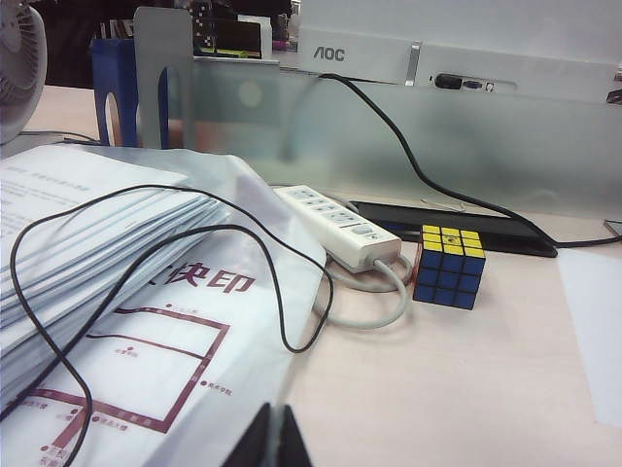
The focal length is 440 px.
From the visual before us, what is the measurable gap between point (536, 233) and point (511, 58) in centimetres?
31.6

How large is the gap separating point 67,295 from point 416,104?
1.639 ft

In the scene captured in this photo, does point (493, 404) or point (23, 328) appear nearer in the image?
point (23, 328)

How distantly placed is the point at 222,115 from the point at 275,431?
2.034 feet

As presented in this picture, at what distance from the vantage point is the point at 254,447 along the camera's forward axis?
8.0 cm

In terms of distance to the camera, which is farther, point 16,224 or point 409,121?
point 409,121

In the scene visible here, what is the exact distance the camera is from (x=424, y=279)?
0.42m

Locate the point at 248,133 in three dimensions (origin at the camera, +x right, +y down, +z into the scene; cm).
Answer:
(-10.7, -15.3, 66.7)

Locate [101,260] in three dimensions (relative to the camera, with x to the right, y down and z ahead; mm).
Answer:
(-159, 19, 323)

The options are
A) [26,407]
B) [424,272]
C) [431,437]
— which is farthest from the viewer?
[424,272]

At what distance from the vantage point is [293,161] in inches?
26.79

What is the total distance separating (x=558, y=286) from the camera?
1.575 ft

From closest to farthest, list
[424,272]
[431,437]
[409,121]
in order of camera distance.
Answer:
[431,437]
[424,272]
[409,121]

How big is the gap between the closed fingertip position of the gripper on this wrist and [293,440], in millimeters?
13

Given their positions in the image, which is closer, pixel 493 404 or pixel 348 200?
pixel 493 404

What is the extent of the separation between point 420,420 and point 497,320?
15.5cm

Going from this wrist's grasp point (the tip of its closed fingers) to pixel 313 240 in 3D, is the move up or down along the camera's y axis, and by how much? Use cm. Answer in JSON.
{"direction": "up", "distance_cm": 3.2}

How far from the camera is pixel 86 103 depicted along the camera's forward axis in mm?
1070

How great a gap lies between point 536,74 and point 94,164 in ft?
2.18

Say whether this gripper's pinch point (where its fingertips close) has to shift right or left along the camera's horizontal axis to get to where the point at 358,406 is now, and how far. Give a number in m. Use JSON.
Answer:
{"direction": "right", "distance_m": 0.037}

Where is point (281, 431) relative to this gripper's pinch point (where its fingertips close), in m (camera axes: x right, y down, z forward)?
(0.002, 0.001, -0.006)

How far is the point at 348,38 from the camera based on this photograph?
2.613ft

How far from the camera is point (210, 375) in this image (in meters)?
0.29

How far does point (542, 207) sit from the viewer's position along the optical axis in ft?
2.20

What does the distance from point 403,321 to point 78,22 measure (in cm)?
197.2

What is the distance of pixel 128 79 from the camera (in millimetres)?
524

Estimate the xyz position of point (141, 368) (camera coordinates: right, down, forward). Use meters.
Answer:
(-0.117, 0.088, 0.292)
